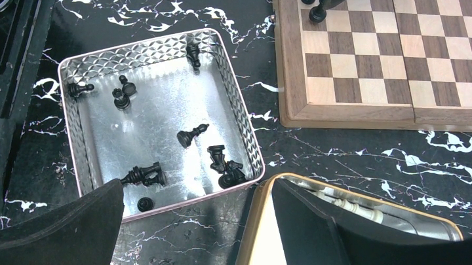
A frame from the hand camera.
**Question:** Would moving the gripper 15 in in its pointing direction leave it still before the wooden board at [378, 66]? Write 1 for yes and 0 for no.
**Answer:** 0

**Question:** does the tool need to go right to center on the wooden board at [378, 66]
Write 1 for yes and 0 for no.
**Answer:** 1

